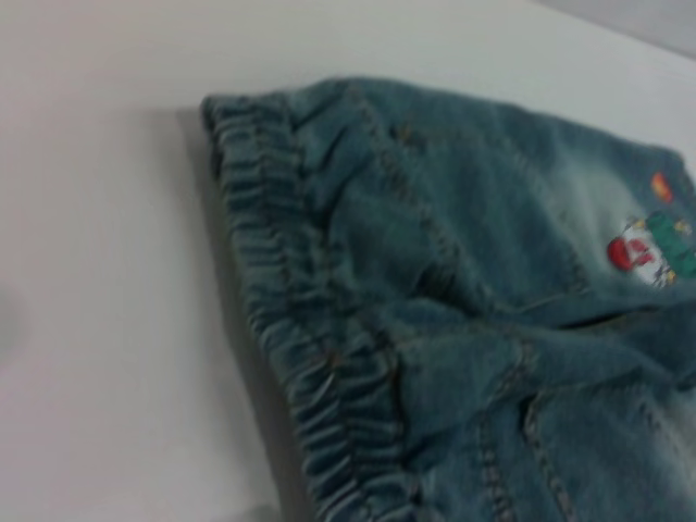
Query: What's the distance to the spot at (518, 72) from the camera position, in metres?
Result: Close to 0.483 metres.
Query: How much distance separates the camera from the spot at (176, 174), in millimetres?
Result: 272 millimetres from the camera.
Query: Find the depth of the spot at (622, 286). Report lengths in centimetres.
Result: 41.1 centimetres.
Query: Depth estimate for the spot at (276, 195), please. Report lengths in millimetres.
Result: The spot at (276, 195) sits about 275 millimetres away.
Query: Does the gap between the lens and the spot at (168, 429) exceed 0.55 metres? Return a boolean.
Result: False
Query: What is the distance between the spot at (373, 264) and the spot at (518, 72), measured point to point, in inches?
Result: 10.8 inches or so.
